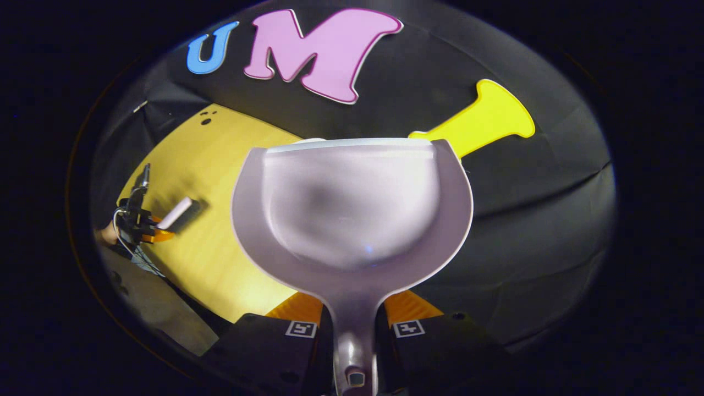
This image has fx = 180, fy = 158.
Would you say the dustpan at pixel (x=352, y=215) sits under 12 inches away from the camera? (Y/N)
Y
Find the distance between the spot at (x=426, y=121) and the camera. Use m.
0.315 meters
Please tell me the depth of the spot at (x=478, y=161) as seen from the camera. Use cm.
33.8 centimeters
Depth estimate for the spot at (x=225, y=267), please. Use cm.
34.0 centimeters
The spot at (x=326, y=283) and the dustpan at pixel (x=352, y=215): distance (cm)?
7.6 centimeters
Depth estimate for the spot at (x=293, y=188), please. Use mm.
175 millimeters
